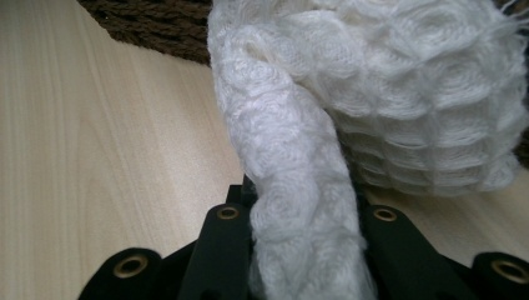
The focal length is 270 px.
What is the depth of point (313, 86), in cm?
7.2
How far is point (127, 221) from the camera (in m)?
0.126
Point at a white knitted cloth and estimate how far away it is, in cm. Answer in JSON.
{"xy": [404, 66], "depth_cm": 5.8}
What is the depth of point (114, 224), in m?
0.127
